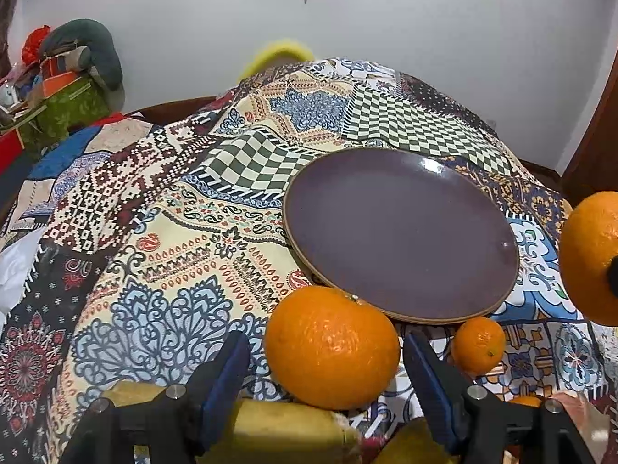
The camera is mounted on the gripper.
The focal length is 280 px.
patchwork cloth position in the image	x=153, y=261
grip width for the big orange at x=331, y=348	2.3 inches
